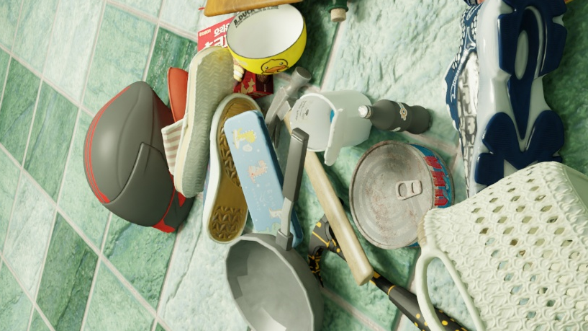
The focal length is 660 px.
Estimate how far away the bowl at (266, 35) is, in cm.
97.7
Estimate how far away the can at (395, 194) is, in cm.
80.6
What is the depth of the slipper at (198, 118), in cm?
102.8
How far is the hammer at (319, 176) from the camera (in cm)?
90.3
